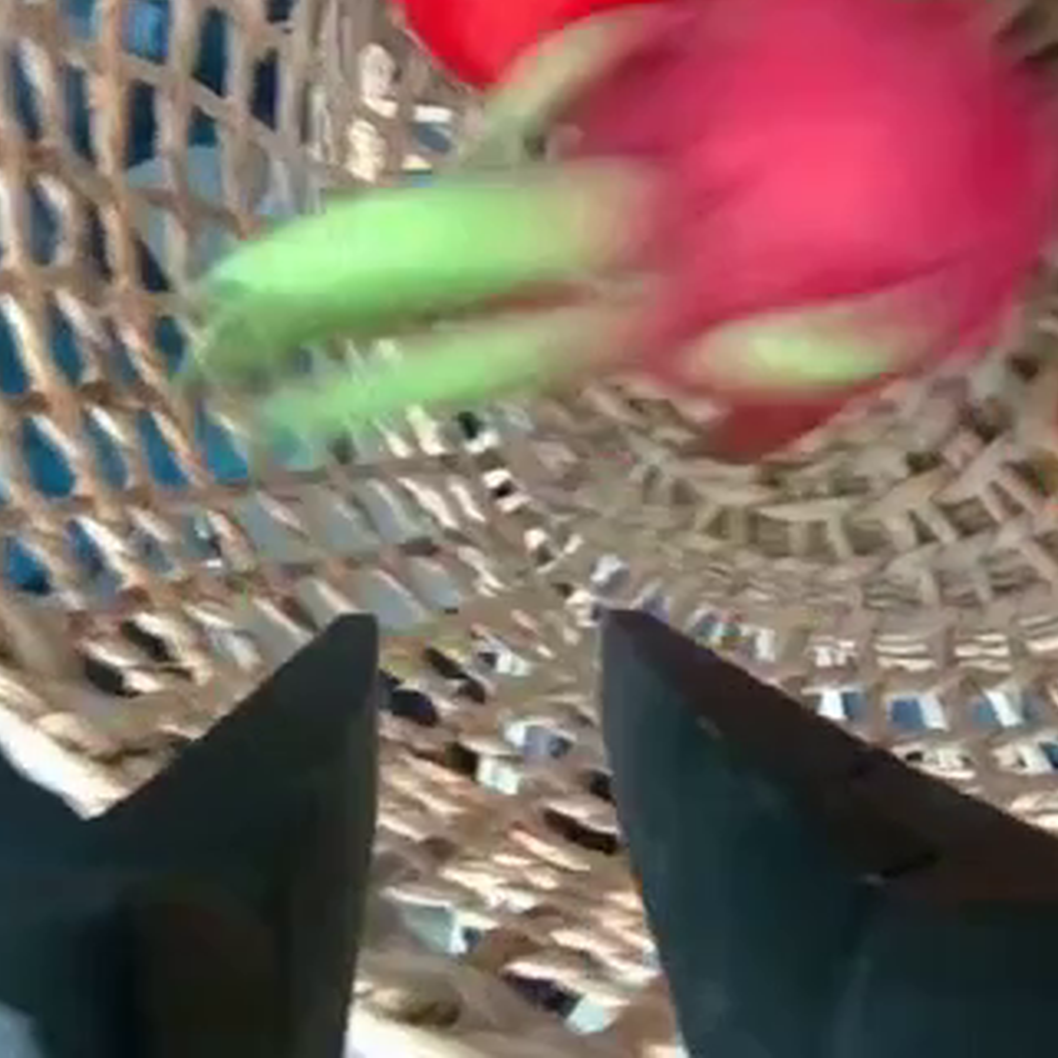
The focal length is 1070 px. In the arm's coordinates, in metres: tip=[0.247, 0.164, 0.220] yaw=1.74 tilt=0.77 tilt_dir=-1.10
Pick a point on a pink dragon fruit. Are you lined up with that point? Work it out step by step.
Pink dragon fruit: at (776, 186)
Going straight down, the gripper lands at: (870, 343)
Error right in the picture ~ -0.018 m
Error up in the picture ~ 0.022 m
Picture right, in the arm's axes = (cos(yaw), sin(yaw)) = (cos(1.74), sin(1.74)) = (-0.168, 0.986)
Picture up, in the arm's axes = (-sin(yaw), cos(yaw)) = (-0.986, -0.168)
Move = error right * picture right + error up * picture up = -0.018 * (-0.168, 0.986) + 0.022 * (-0.986, -0.168) = (-0.019, -0.021) m
New position = tip + move = (0.247, 0.164) + (-0.019, -0.021) = (0.228, 0.143) m
Length of the move = sqrt((-0.019)**2 + (-0.021)**2) = 0.028 m
Lined up (within 0.02 m)? 0.028 >= 0.02, so no
